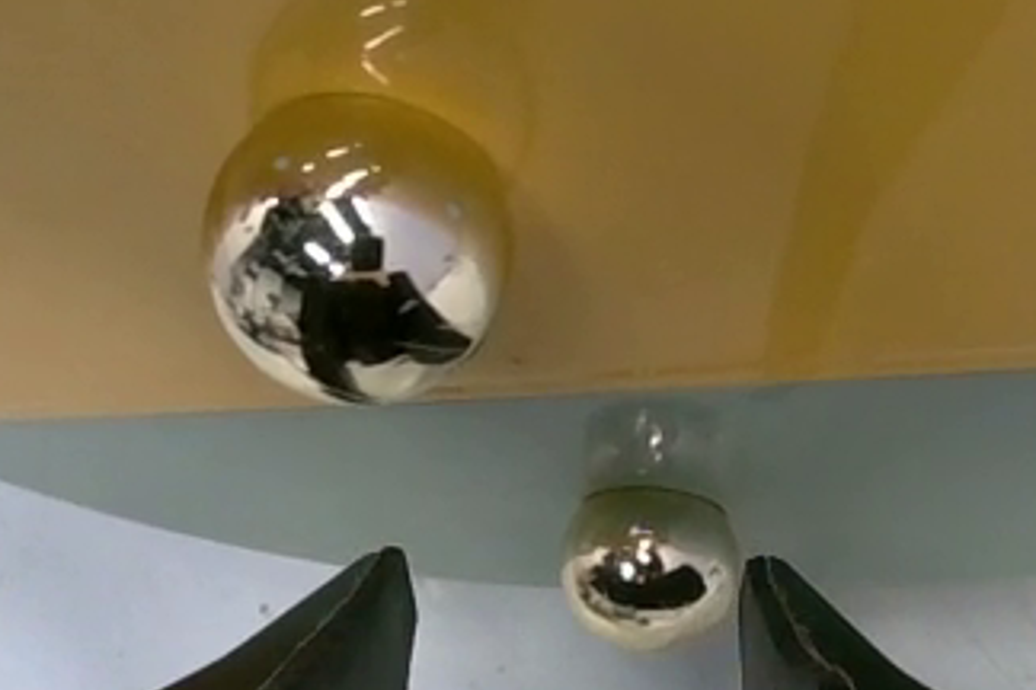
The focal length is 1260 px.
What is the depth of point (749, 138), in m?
0.09
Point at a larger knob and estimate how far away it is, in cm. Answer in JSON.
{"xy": [356, 237], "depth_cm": 8.5}
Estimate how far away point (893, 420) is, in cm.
12.1
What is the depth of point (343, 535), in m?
0.17
